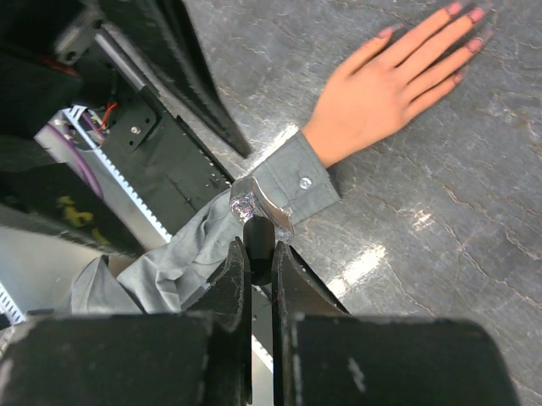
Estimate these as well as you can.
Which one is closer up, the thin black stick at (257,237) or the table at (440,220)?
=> the thin black stick
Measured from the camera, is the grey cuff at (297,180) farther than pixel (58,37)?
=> yes
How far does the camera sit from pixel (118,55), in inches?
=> 17.4 inches
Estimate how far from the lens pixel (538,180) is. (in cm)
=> 30.0 centimeters
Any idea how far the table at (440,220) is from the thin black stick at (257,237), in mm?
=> 254 millimeters
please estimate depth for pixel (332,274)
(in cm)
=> 37.9 centimeters
